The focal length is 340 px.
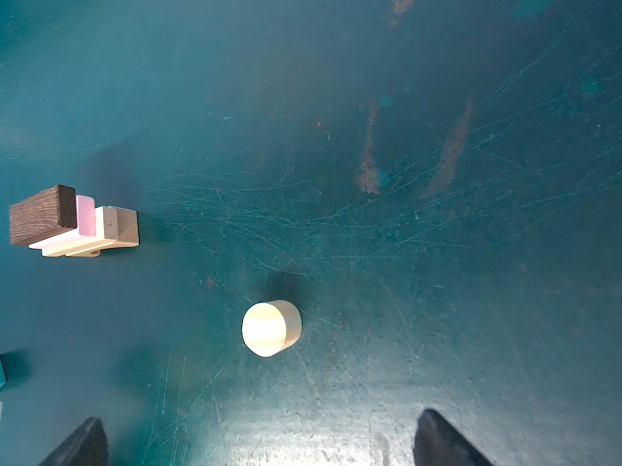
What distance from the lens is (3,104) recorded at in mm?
356

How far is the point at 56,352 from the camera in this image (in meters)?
0.300

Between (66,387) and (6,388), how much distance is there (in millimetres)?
99

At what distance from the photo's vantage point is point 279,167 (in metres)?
0.250

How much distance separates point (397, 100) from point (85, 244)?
0.242 meters

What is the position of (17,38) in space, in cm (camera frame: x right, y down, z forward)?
(-35.3, -21.9, 35.8)

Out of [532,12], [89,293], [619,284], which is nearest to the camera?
[619,284]

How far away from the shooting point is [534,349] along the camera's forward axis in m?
0.201

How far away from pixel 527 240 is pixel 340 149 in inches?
4.51

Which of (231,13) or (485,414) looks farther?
(231,13)

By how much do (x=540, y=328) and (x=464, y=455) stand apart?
0.474 feet

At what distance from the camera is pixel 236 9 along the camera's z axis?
271 millimetres

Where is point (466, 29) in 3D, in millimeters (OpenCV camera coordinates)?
(88, -112, 224)

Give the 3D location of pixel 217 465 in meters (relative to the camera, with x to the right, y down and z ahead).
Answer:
(-0.071, 0.161, 0.245)

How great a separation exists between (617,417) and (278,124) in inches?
9.34

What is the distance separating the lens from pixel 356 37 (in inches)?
9.53

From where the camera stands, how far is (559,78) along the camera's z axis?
8.23 inches

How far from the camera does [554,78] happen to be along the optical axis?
20.9 cm

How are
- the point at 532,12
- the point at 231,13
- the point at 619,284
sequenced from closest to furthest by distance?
the point at 619,284
the point at 532,12
the point at 231,13

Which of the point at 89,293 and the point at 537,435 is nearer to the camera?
the point at 537,435

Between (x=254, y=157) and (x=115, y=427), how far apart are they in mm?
249

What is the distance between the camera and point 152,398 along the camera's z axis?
0.265m

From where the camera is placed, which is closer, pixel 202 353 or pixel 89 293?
pixel 202 353
